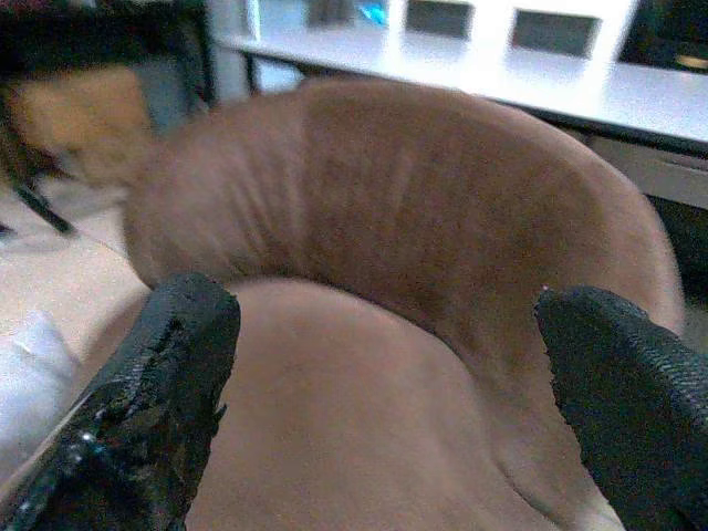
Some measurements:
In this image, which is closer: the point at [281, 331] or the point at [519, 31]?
the point at [281, 331]

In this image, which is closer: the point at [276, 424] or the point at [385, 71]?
the point at [276, 424]

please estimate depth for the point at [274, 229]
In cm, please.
Estimated at 83.5 cm.

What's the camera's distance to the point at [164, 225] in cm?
That's 75.3 cm.

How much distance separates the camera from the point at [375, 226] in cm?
It's 77.9 cm away.

